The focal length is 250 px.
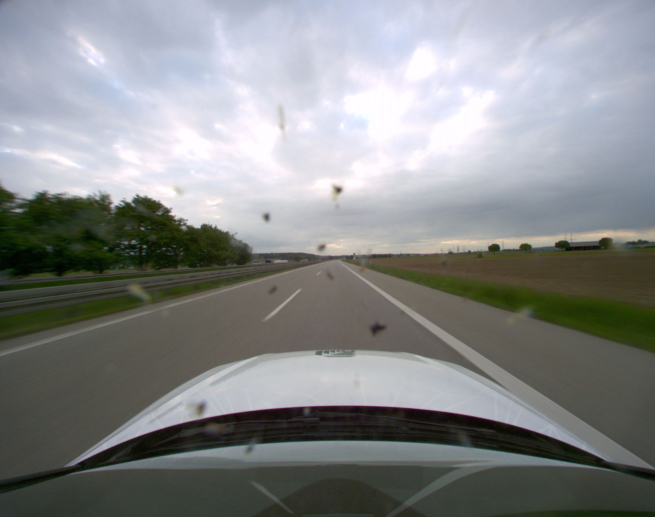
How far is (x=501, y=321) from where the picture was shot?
581cm

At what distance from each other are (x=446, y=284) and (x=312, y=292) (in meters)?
6.56

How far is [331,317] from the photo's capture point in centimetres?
652

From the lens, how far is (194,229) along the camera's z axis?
1794 inches

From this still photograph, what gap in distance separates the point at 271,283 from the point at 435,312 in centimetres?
1188

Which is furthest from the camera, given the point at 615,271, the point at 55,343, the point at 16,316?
the point at 615,271

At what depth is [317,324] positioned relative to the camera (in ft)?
19.2

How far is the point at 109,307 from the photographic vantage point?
7.79 metres

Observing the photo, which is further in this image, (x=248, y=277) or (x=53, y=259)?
(x=53, y=259)

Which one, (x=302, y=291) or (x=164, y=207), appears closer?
(x=302, y=291)

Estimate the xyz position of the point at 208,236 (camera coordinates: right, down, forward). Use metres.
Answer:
(-25.53, -4.22, 50.80)

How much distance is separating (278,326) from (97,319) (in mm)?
5281

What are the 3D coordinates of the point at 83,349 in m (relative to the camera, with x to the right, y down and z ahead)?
(-4.50, 1.64, 4.43)

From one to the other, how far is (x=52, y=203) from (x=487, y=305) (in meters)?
37.9

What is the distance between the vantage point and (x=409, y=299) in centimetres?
925

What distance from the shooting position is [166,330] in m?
5.52

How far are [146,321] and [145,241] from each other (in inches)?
1583

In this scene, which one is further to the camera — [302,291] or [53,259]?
[53,259]

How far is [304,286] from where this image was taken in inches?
559

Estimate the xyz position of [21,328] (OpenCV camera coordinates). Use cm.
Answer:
(-712, 161, 561)

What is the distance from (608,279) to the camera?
2680cm

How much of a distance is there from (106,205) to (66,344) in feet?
127

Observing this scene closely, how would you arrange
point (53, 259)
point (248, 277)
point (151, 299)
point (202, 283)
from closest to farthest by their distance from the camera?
point (151, 299) → point (202, 283) → point (248, 277) → point (53, 259)
